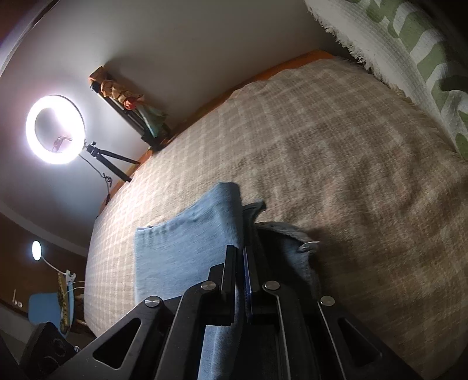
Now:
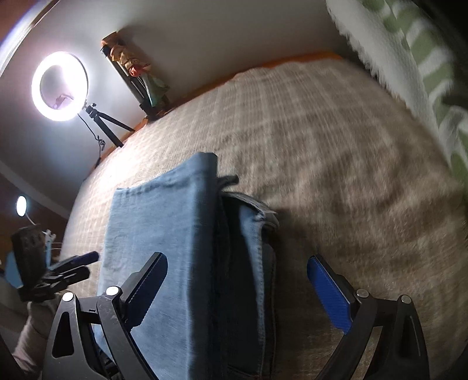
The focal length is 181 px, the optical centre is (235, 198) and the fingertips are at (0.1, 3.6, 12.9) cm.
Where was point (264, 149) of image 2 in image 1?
[283, 168]
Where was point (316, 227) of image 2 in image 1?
[350, 242]
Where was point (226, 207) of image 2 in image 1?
[262, 239]
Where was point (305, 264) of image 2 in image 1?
[346, 278]
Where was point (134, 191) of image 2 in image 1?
[158, 231]
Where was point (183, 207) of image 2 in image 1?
[213, 241]
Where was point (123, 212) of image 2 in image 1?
[149, 252]
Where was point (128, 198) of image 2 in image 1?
[152, 238]
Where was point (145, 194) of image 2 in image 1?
[170, 232]
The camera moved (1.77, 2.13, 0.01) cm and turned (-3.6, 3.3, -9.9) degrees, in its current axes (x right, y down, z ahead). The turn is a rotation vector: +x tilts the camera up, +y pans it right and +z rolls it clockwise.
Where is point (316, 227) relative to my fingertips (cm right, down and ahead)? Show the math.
Same point in image 1: (350, 242)
Lens distortion: too large to triangulate
Depth by eye ≈ 14.7 cm
Right of the camera ≈ 7.1 cm
Down from the camera ≈ 2.5 cm
Offset = (right, down, depth) − fingertips = (7.1, 2.5, 14.7) − (0.1, 3.6, 12.9) = (7.0, -1.1, 1.8) cm
Would the fingertips close on that exact spot? no
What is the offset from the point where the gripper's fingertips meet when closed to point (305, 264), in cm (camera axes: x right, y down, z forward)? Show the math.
Same point in image 1: (346, 278)
Lens distortion: too large to triangulate
Depth by eye ≈ 13.5 cm
Right of the camera ≈ 5.8 cm
Down from the camera ≈ 5.5 cm
Offset = (right, down, depth) − fingertips = (5.8, 5.5, 13.5) − (0.1, 3.6, 12.9) = (5.7, 1.9, 0.6) cm
Would the fingertips close on that exact spot? no
